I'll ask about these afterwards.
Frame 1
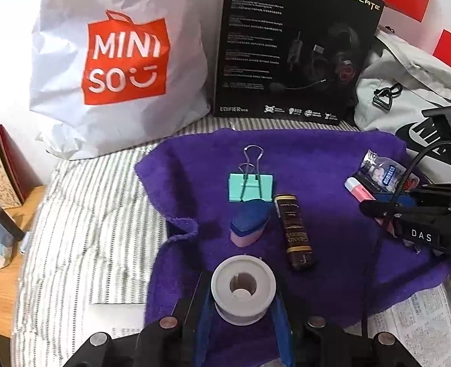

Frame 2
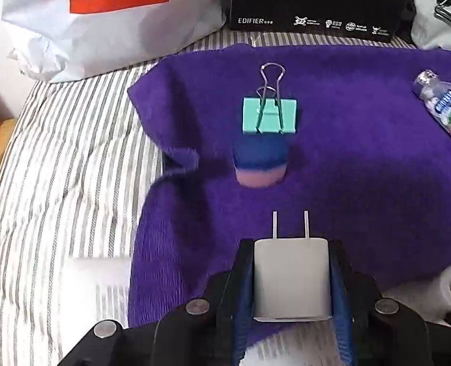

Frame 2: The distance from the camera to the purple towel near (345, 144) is 23 cm.
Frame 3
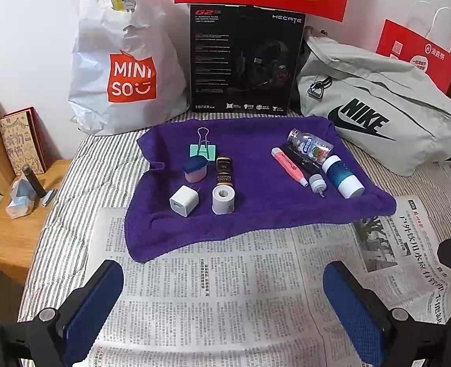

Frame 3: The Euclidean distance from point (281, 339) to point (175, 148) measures 33 cm.
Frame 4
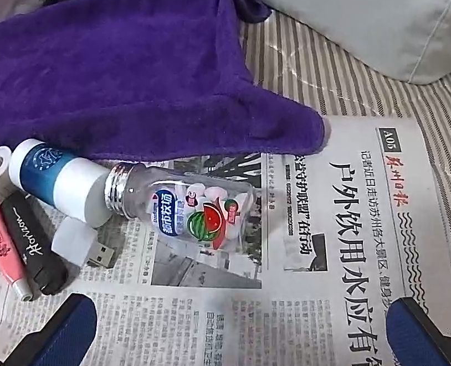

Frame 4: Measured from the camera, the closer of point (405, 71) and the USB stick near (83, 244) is the USB stick near (83, 244).
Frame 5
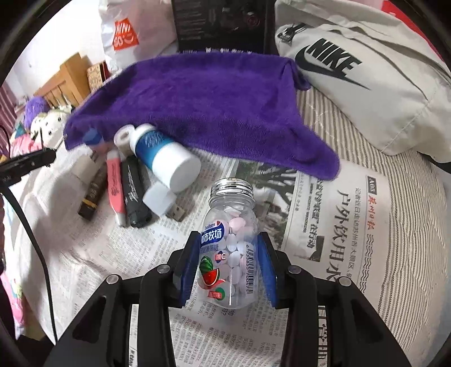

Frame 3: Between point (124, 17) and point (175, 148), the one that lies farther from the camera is point (175, 148).
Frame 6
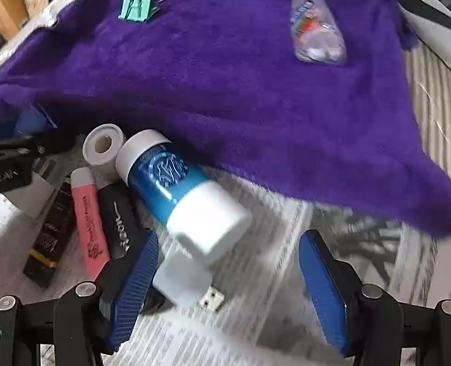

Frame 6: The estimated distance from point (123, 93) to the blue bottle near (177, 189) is 12 cm.
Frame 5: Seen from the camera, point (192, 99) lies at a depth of 21 cm.
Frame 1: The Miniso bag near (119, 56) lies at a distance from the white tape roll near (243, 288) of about 21 cm.
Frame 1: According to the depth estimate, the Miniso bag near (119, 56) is 17 cm from the camera.
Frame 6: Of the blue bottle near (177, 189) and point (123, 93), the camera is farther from point (123, 93).
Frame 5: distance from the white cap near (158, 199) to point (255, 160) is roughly 10 cm
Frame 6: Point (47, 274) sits 15 cm from the camera.
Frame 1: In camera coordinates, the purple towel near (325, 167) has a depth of 27 cm.
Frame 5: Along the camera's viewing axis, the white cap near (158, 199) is 13 cm out.
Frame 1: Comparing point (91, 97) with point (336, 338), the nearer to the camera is point (336, 338).
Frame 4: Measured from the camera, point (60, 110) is 26 cm away.
